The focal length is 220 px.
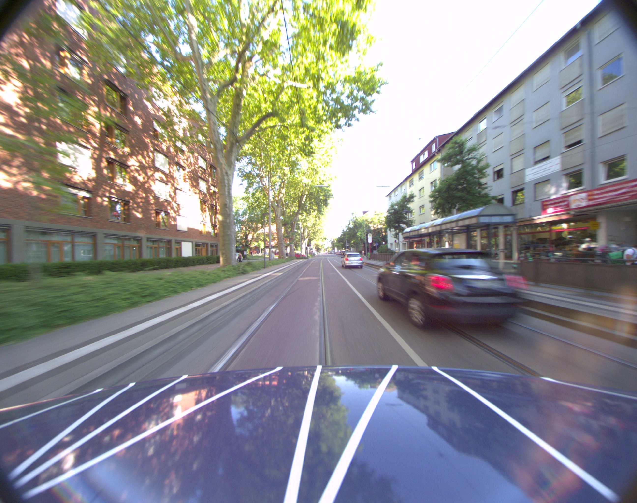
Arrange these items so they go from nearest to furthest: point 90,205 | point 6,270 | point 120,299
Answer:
point 120,299, point 6,270, point 90,205

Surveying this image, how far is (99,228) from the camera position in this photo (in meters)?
16.6

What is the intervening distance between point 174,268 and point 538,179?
3199cm

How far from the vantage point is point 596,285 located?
232 inches

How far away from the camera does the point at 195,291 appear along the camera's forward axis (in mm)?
7946

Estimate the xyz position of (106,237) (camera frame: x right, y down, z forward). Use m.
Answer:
(-16.68, -1.25, 17.48)

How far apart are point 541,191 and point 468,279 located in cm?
2006

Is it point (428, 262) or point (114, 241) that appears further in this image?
point (114, 241)

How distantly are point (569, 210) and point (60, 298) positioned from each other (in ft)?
73.6

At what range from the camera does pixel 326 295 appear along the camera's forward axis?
8.72 metres

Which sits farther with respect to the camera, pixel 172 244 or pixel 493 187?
pixel 172 244

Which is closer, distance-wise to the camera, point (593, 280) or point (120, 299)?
point (120, 299)

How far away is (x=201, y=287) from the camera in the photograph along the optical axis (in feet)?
28.0

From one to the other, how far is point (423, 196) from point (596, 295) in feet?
108

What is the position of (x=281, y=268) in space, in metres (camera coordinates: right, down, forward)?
(-3.26, 1.21, 18.81)

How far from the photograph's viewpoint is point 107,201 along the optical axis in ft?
56.3

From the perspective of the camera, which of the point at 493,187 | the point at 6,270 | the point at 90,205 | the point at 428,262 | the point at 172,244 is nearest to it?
the point at 428,262

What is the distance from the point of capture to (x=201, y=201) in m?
31.2

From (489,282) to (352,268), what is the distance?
18.8m

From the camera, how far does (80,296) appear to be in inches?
191

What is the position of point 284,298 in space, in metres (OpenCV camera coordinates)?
(-1.33, 1.68, 8.44)

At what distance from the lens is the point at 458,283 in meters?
3.38

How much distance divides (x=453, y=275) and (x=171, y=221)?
28.4 m
